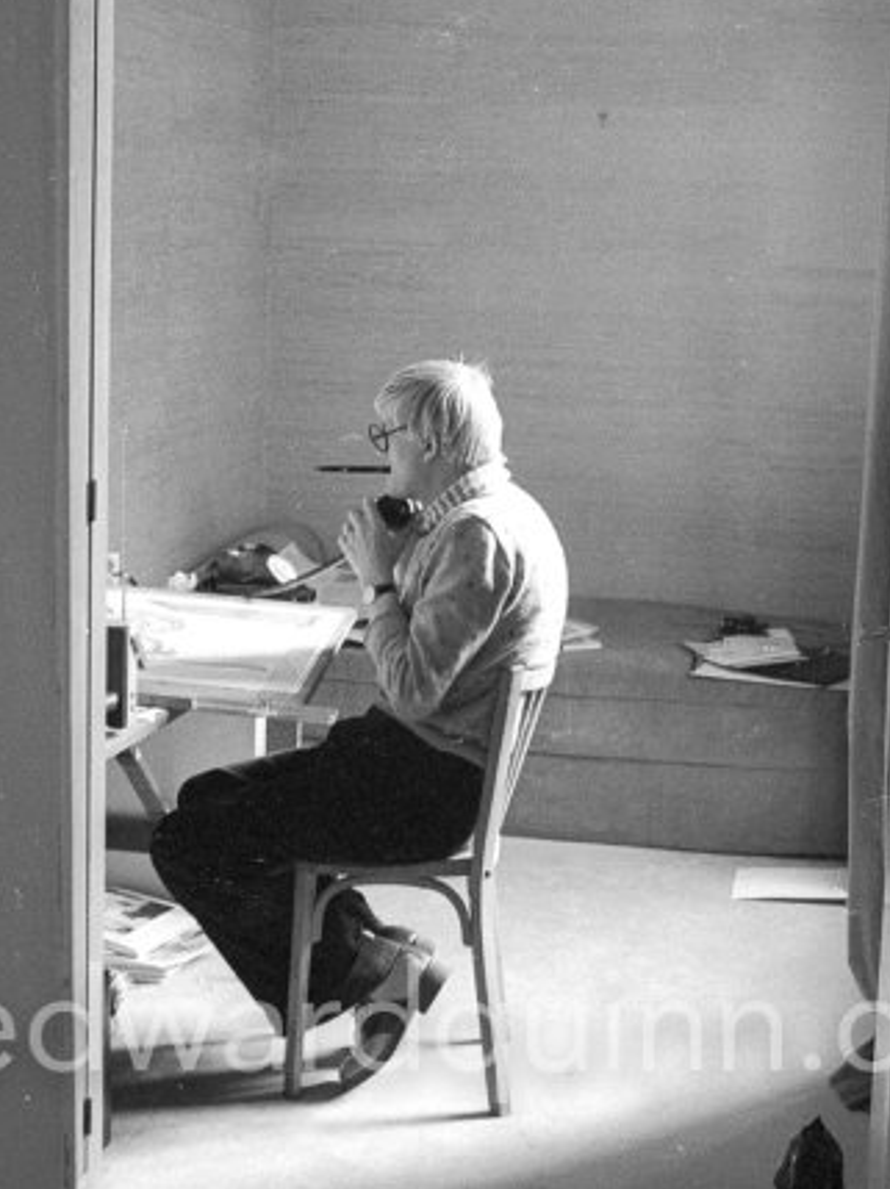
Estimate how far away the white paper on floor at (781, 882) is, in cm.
415.6
